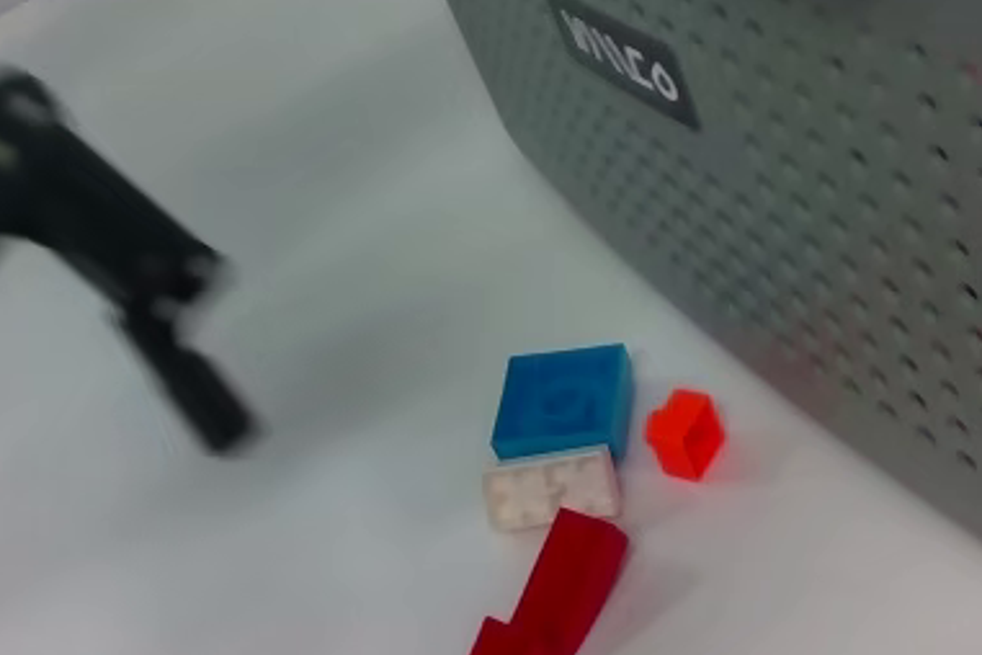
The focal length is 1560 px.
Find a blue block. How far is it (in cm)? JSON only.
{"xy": [565, 403], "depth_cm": 39.8}
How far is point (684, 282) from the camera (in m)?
0.38
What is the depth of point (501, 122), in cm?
51.5
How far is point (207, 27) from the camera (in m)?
0.65
